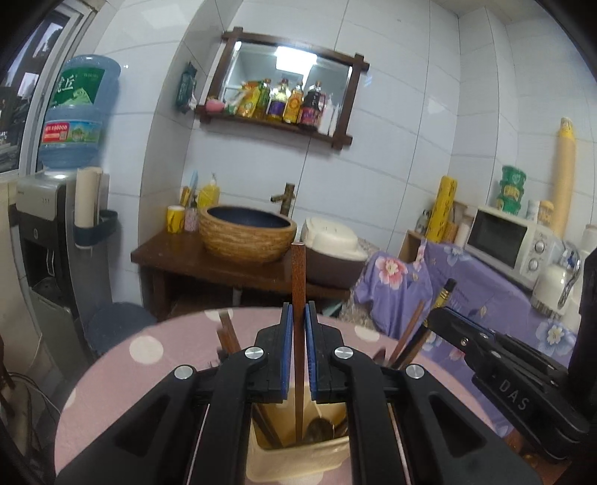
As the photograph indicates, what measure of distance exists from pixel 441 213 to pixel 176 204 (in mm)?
1346

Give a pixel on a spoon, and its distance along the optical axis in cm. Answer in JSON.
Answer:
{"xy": [317, 433], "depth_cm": 15.4}

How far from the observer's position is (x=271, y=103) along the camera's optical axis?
2.871 feet

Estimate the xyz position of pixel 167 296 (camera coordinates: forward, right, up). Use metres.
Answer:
(0.753, -0.498, -0.175)

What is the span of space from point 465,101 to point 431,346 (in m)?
1.467

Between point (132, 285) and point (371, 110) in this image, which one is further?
point (371, 110)

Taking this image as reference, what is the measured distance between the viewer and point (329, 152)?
1.065 meters

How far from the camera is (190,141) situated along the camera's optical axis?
94.8cm

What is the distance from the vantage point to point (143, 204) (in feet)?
2.242

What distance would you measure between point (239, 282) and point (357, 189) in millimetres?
783

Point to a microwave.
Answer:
(508, 239)

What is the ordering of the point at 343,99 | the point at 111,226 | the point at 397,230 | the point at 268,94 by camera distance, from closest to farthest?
the point at 111,226 → the point at 268,94 → the point at 343,99 → the point at 397,230

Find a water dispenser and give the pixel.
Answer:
(48, 224)

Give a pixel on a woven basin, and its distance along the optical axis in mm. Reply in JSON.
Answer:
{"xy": [246, 239], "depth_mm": 714}

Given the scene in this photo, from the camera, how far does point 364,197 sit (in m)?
1.167

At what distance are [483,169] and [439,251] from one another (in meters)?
0.543

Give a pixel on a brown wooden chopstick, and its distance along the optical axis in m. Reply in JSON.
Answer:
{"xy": [298, 284], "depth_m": 0.115}

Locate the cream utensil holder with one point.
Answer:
(299, 455)

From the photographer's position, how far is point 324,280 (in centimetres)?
75.7

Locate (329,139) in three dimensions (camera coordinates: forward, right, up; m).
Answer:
(0.981, 0.142, 0.520)

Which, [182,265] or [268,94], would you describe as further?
[268,94]

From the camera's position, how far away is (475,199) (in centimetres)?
94.7

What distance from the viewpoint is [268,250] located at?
2.516 feet
